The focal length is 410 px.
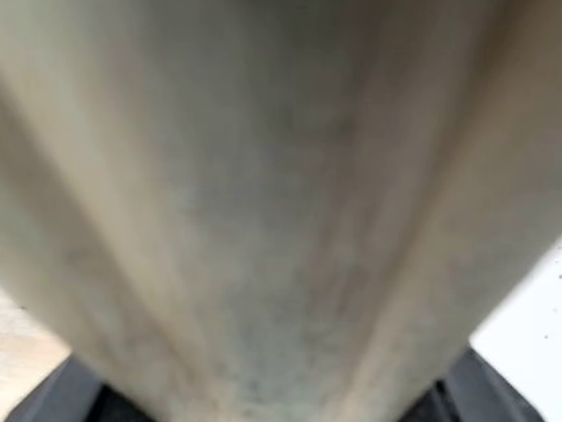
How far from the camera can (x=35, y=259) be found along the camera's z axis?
1.88 inches

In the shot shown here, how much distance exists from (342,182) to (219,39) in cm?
1.8

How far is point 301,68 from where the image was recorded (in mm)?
36

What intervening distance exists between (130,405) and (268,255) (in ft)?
0.127

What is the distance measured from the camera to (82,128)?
41mm

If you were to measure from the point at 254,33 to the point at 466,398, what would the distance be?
0.191 feet

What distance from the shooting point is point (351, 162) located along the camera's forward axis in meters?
0.042

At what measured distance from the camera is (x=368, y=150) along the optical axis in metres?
0.041

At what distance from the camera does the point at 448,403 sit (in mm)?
60

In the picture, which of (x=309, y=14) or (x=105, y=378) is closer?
(x=309, y=14)

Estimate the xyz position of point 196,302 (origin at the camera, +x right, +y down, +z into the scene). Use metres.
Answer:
(-0.012, 0.013, 0.054)

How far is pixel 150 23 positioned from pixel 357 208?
0.087ft

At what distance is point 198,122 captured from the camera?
0.131 ft

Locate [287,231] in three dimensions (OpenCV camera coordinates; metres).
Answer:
(0.001, 0.002, 0.047)

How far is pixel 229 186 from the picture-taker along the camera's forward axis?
1.73 inches

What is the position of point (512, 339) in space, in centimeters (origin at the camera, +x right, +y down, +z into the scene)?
(10.4, 5.8, 18.3)

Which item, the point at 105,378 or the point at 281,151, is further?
the point at 105,378

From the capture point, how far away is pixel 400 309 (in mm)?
55

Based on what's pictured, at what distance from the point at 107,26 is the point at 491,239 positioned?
4.4 centimetres
